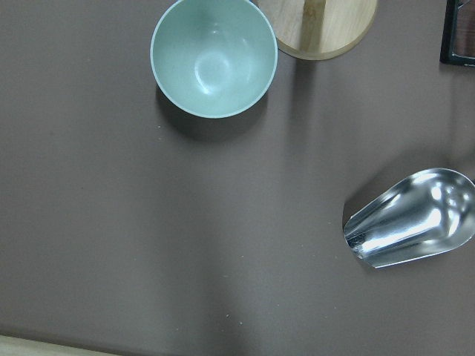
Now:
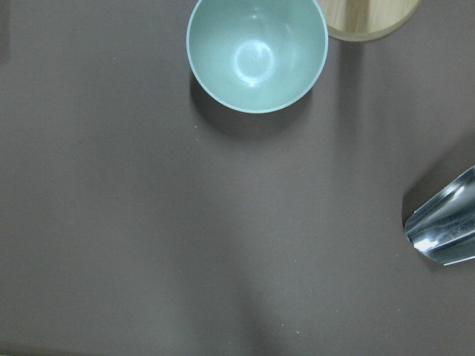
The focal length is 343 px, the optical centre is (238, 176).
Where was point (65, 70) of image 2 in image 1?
[41, 67]
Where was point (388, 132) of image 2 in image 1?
[334, 143]
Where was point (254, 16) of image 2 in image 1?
[215, 30]
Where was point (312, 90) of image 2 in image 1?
[266, 101]
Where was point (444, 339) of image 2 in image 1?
[376, 337]
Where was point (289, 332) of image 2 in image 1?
[233, 322]
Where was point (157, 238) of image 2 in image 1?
[116, 228]
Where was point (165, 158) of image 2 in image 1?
[128, 154]
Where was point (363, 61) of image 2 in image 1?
[314, 78]
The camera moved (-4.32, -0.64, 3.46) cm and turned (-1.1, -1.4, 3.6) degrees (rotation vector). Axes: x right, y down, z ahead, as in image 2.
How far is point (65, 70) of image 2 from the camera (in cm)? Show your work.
Same point in image 1: (41, 67)
Lens distortion: small
With the camera's turn undone = (41, 67) rotated by (1.1, 1.4, -3.6) degrees = (44, 74)
Parallax in x = 44 - 65 = -21 px
Pixels from centre = 44 - 238 = -194 px
Depth = (focal length * move right - pixels from centre * move ahead) / parallax = (343 * (-4.32) - (-194) * 3.46) / (-21) = (-1481.76 - (-671.24)) / (-21) = -810.52 / (-21) = 38.6 cm
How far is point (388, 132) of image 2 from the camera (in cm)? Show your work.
Same point in image 1: (334, 143)
Lens distortion: small
With the camera's turn undone = (334, 143) rotated by (1.1, 1.4, -3.6) degrees = (341, 130)
Parallax in x = 341 - 388 = -47 px
Pixels from centre = 341 - 238 = 103 px
Depth = (focal length * move right - pixels from centre * move ahead) / parallax = (343 * (-4.32) - 103 * 3.46) / (-47) = (-1481.76 - 356.38) / (-47) = -1838.14 / (-47) = 39.1 cm
